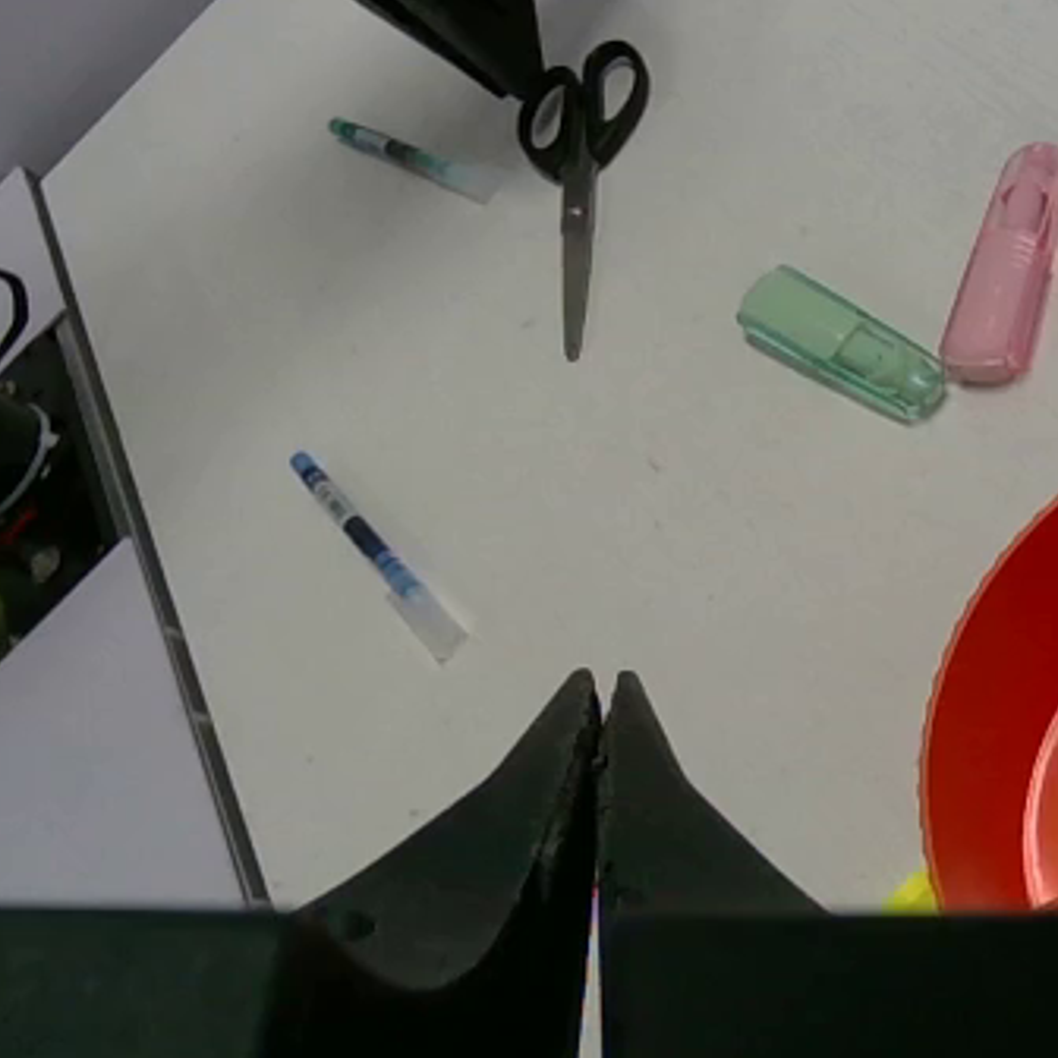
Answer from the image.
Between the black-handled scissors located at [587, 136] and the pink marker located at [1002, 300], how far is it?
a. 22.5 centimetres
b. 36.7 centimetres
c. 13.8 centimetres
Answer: a
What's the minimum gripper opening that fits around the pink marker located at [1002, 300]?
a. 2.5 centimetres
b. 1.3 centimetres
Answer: a
